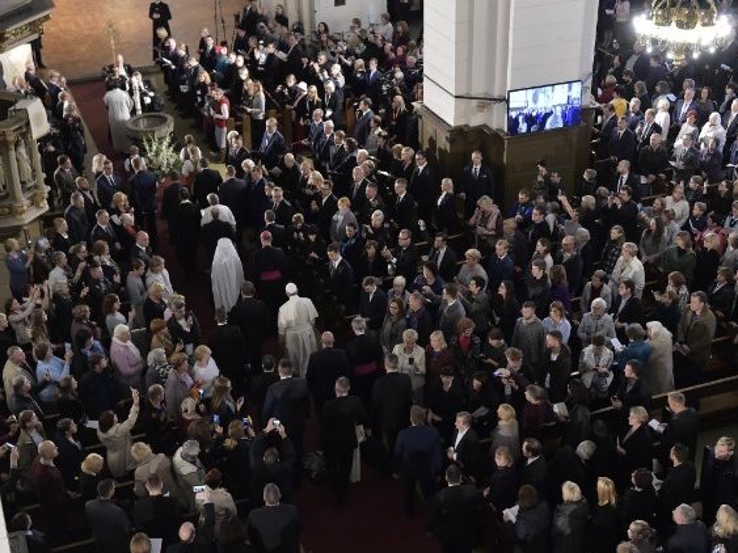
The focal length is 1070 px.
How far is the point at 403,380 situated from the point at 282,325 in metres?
1.91

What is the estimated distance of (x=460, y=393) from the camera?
994 centimetres

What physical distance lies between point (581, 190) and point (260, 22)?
944cm

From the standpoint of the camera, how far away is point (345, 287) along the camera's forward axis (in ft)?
39.8

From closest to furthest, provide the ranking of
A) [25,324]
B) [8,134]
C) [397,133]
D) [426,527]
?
1. [426,527]
2. [25,324]
3. [8,134]
4. [397,133]

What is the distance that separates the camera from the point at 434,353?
1024cm

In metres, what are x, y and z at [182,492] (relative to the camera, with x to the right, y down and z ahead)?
(-1.61, 1.87, 9.20)

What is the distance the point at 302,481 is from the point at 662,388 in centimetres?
372

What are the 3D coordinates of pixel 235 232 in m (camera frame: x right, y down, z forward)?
(-1.72, -0.56, 13.68)

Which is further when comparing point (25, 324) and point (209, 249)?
point (209, 249)

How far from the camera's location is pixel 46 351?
10.1m

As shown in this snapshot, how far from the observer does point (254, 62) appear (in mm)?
20206

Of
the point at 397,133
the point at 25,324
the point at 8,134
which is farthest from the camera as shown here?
the point at 397,133

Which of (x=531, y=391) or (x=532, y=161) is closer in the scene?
(x=531, y=391)

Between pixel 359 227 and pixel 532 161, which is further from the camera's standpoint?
pixel 532 161

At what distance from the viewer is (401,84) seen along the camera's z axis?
18486 mm

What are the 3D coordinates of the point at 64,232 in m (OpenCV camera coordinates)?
(-3.59, -0.52, 12.52)

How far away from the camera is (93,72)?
2318cm

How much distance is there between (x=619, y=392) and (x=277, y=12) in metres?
15.4

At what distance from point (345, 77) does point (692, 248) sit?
28.4 feet

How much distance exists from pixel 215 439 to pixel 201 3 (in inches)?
797

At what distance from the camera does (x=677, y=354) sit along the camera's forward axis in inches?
439

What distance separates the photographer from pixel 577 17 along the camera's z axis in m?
14.9
